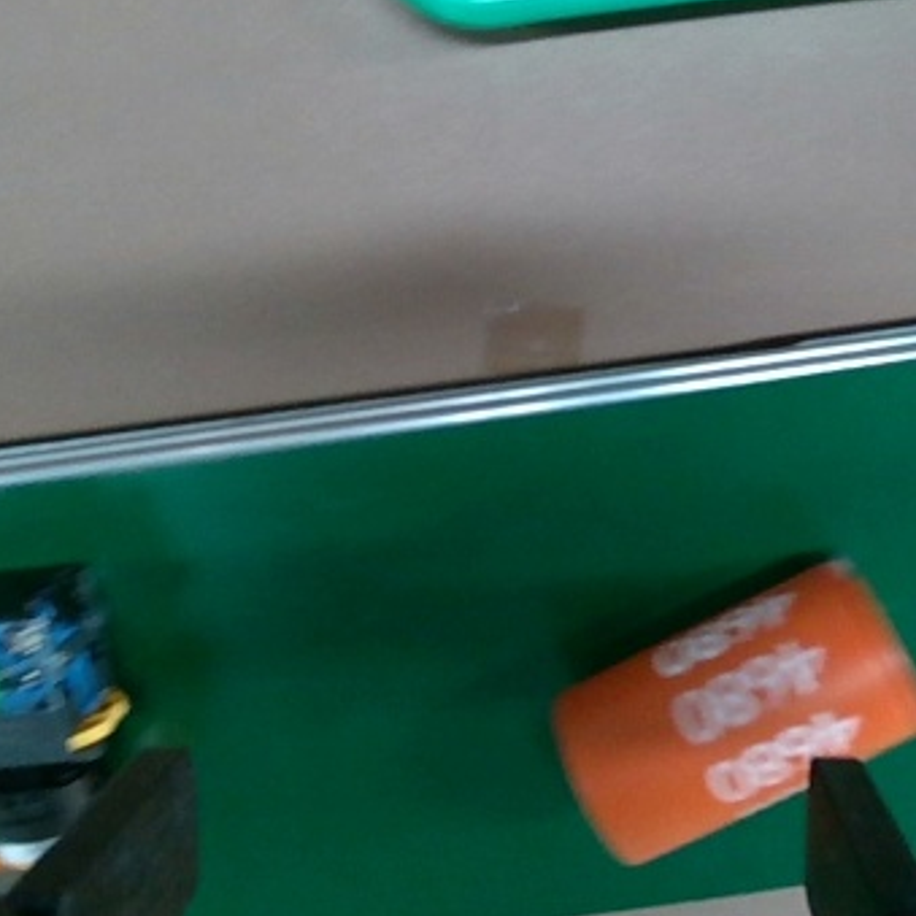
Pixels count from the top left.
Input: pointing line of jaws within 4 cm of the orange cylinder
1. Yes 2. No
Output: 2
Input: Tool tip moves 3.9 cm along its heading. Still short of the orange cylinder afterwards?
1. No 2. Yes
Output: 2
